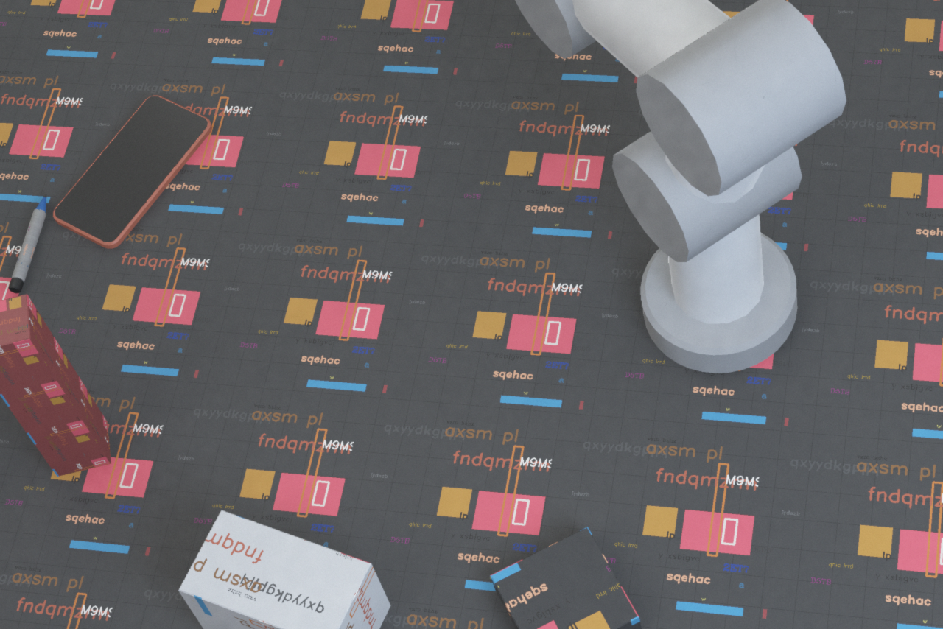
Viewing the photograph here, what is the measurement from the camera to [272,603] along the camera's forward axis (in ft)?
4.831

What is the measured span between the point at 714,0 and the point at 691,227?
41.7cm

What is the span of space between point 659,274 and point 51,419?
0.470 metres

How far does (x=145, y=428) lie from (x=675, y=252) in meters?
0.455

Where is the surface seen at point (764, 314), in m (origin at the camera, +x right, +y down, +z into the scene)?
(0.219, 0.000, 1.580)

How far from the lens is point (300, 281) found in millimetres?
1702

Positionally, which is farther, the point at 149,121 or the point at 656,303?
the point at 149,121

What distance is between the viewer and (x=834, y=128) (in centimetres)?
170.0

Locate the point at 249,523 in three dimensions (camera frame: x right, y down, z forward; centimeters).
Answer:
(-15.9, 14.9, 150.8)

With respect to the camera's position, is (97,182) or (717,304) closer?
(717,304)

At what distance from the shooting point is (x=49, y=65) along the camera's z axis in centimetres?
186.2

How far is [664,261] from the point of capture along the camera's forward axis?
5.306 feet

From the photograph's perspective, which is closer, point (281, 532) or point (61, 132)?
point (281, 532)

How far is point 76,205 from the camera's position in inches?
69.53

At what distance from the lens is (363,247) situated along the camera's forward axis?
1709 mm

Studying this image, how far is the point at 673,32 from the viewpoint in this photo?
1359 mm

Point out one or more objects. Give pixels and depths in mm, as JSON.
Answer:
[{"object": "box", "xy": [48, 392], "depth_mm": 1539}]

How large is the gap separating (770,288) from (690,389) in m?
0.097
